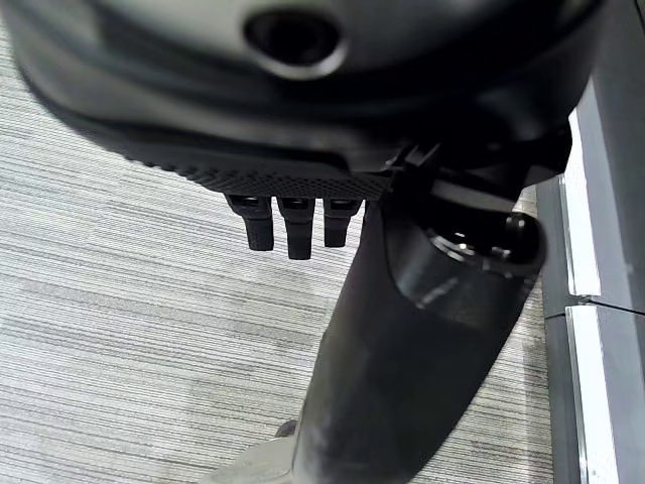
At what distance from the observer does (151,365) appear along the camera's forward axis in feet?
1.670

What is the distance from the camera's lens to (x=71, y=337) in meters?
0.505

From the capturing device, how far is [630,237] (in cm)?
49.8

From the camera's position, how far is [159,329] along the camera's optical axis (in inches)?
20.91

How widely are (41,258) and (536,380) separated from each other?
920mm

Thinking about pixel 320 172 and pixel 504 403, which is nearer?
pixel 320 172

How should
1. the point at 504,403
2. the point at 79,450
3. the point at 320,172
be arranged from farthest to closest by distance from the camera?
the point at 504,403, the point at 79,450, the point at 320,172

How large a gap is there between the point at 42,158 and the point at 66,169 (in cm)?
5.3

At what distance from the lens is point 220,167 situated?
70 mm

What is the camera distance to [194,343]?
20.86 inches

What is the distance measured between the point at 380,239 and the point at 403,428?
0.041m

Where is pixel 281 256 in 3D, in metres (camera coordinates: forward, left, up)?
(0.595, 0.107, -0.006)

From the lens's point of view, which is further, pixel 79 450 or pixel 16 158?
pixel 16 158

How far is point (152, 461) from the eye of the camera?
46.8 cm

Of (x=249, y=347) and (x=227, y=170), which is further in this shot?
(x=249, y=347)

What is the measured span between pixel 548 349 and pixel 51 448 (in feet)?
2.809

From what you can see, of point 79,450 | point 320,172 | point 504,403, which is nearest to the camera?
point 320,172

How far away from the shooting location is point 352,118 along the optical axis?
5.2cm

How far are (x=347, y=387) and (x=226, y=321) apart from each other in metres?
0.528

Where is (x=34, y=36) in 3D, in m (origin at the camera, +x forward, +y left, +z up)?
(0.043, 0.044, 0.032)

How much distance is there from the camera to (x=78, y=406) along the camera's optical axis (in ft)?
1.561

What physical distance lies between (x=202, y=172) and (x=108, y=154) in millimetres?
715

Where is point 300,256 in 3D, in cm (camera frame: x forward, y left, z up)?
(21.7, 2.6, -0.2)
